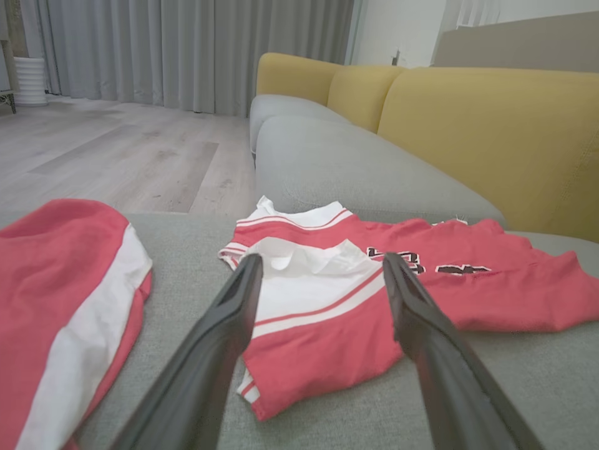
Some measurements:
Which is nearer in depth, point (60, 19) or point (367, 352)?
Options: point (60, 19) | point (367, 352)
point (367, 352)
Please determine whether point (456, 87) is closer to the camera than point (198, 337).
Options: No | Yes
No
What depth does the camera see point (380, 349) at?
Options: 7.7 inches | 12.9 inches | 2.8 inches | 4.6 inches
7.7 inches
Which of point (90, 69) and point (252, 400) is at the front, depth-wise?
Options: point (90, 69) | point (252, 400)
point (252, 400)
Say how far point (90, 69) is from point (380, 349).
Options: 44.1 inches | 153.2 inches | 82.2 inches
153.2 inches
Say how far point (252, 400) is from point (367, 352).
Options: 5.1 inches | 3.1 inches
3.1 inches
